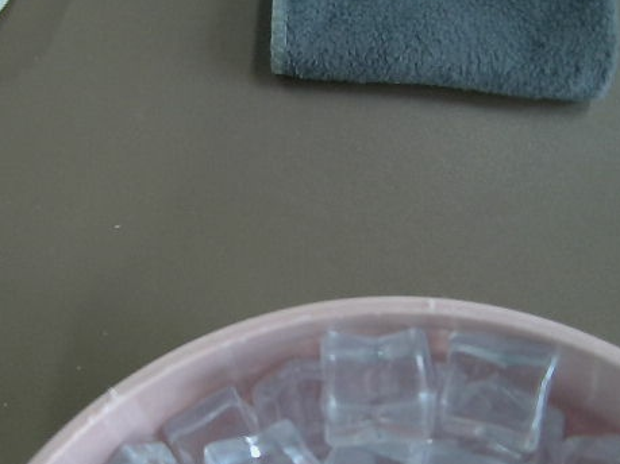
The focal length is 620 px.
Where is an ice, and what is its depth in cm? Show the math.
Location: (378, 378)
Edges: (324, 388), (435, 385)
Apparent span = sqrt((435 - 324)**2 + (388 - 385)**2) = 111 px
True span ~ 2.5 cm
Distance from the camera = focal length * true span / apparent span = 620 * 2.5 / 111 = 14.0 cm
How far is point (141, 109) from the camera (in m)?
0.238
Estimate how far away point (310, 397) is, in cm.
15.4
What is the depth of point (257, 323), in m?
0.130
